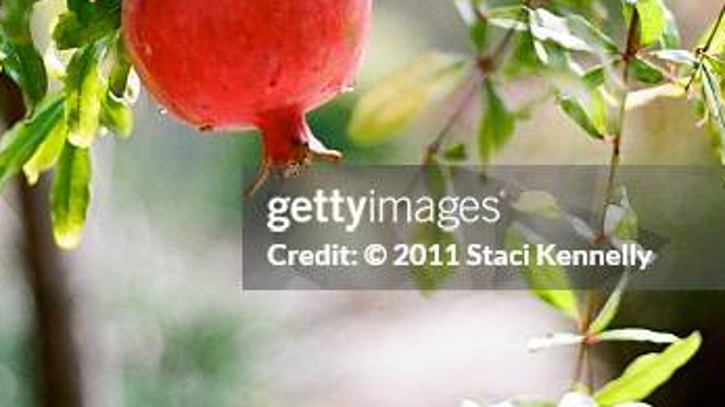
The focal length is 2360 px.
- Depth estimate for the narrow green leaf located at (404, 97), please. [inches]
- around 26.5 in
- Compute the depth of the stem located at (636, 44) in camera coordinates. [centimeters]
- around 81.9 cm
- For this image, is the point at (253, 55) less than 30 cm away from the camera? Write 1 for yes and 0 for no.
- 0
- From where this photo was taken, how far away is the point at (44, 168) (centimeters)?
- around 93.2 cm
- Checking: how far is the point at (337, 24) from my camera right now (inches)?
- around 30.2 in
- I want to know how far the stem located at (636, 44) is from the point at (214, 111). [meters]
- around 0.153 m
